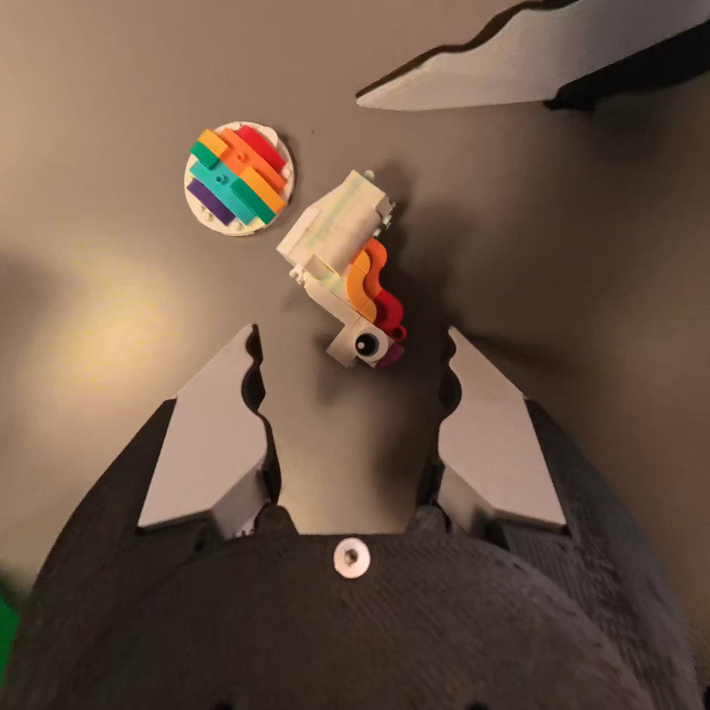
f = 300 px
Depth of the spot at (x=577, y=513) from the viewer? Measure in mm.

It's 61 mm away.

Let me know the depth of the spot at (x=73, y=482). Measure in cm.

About 17.6 cm from the camera.

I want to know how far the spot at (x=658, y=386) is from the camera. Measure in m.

Its depth is about 0.148 m.

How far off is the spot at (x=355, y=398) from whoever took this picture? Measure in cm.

Roughly 16.2 cm.

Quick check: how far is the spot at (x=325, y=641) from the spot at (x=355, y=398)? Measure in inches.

Around 4.8 in, point to point.

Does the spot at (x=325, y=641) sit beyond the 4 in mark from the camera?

No

